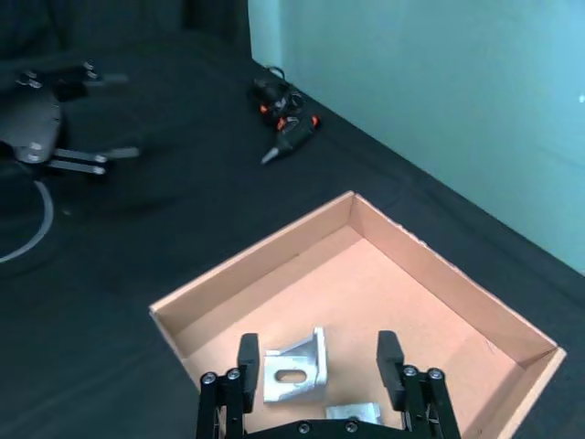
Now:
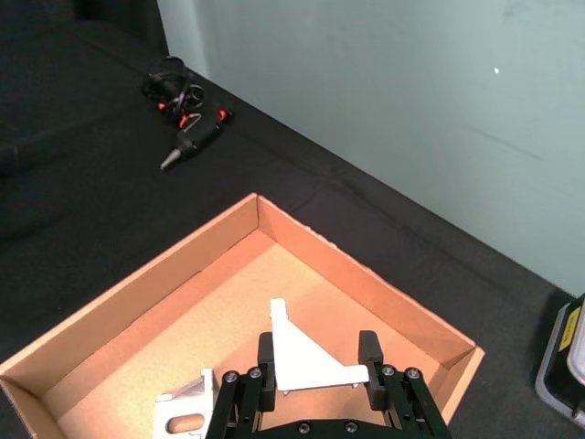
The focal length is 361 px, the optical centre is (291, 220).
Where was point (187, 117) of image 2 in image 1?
[285, 121]
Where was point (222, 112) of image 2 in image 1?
[314, 119]
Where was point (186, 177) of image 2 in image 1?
[282, 173]
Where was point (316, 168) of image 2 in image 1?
[399, 176]
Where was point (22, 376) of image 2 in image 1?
[166, 316]
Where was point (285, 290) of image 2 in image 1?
[372, 279]
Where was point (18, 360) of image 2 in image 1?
[168, 302]
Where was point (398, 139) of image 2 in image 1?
[468, 158]
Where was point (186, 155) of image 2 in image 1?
[283, 154]
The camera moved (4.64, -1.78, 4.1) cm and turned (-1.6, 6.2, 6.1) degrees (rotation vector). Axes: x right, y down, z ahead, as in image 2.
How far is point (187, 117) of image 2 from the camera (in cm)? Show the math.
Match in image 1: (285, 121)
Lens distortion: small
Without the rotation = (285, 121) rotated by (1.6, -6.2, -6.1) degrees = (234, 112)
Shift in x = 234 - 187 = 47 px
Pixels from centre = 234 - 291 = -57 px
Depth = (focal length * move right - pixels from centre * move ahead) / shift = (361 * 4.64 - (-57) * 4.1) / 47 = (1675.04 - (-233.7)) / 47 = 1908.74 / 47 = 40.6 cm
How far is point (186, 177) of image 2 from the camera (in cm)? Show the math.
Match in image 1: (282, 173)
Lens distortion: small
Without the rotation = (282, 173) rotated by (1.6, -6.2, -6.1) degrees = (237, 166)
Shift in x = 237 - 186 = 51 px
Pixels from centre = 237 - 291 = -54 px
Depth = (focal length * move right - pixels from centre * move ahead) / shift = (361 * 4.64 - (-54) * 4.1) / 51 = (1675.04 - (-221.4)) / 51 = 1896.44 / 51 = 37.2 cm
